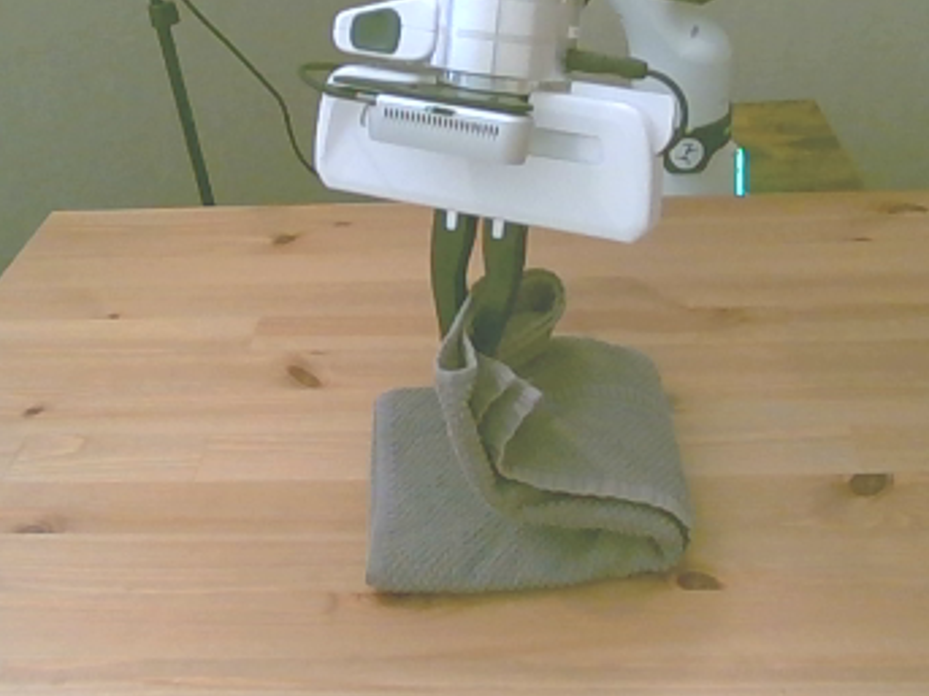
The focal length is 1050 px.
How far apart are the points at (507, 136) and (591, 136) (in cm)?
4.7
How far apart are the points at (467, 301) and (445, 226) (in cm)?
4.6
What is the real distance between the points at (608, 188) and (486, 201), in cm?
7.0
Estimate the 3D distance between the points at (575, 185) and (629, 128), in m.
0.043
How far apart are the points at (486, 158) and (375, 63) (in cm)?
8.0
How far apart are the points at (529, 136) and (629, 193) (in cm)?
6.3
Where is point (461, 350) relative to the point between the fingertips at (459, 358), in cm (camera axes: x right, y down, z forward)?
0.2, -0.6, -1.5
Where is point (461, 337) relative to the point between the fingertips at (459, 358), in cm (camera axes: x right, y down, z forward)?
0.3, -1.4, -1.7
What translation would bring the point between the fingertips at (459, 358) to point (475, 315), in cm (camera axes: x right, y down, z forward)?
1.1, -2.7, -2.3
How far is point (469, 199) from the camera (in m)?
0.587
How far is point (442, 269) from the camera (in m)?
0.611
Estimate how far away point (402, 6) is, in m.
0.555
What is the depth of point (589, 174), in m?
0.561
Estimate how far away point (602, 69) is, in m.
0.558
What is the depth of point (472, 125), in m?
0.579
